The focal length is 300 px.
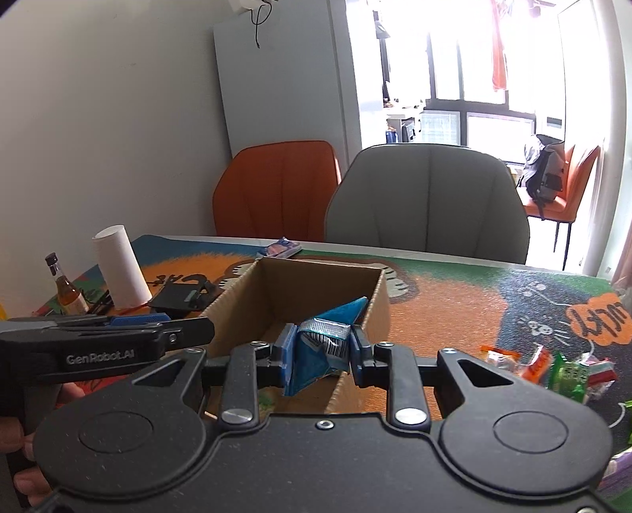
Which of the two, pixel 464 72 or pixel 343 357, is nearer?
pixel 343 357

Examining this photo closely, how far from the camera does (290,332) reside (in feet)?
0.41

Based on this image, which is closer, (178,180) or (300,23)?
(300,23)

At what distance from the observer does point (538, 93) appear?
77.86 inches

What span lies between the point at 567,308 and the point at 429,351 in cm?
25.0

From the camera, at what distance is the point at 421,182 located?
2.186 feet

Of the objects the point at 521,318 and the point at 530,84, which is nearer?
the point at 521,318

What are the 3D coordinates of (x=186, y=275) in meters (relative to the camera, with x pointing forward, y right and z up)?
(0.555, -0.258, -0.037)

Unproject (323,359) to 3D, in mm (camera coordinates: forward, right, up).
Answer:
(125, 3, -45)

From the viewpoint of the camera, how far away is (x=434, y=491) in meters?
0.03

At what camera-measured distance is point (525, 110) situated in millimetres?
2171

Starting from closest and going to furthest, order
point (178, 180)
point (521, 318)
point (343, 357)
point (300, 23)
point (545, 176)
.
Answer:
1. point (343, 357)
2. point (521, 318)
3. point (300, 23)
4. point (178, 180)
5. point (545, 176)

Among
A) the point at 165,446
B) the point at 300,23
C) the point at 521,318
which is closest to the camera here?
the point at 165,446

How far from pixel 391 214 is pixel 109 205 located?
0.79 metres

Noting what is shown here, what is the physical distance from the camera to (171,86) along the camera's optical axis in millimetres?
810

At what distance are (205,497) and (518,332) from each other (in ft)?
1.33

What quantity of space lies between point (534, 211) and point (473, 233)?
125.0 cm

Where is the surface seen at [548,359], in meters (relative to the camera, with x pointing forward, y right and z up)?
(0.247, 0.266, -0.117)

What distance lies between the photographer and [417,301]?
406 millimetres

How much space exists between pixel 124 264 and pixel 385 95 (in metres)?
2.92

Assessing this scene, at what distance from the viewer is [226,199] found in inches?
38.50

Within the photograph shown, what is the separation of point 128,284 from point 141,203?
1.567 feet

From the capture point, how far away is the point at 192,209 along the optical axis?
3.318 ft
